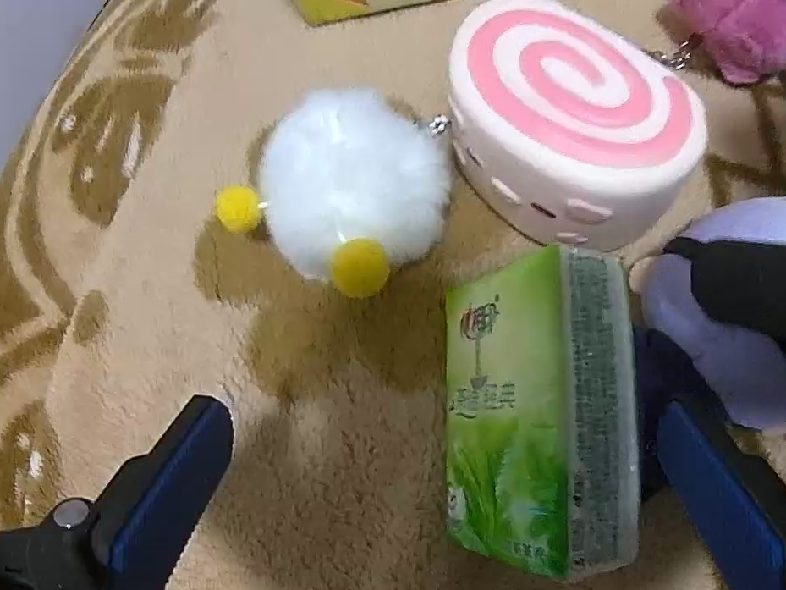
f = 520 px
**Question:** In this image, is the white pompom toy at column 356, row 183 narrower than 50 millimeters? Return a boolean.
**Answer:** False

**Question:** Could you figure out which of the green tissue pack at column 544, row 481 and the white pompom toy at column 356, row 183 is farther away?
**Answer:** The white pompom toy

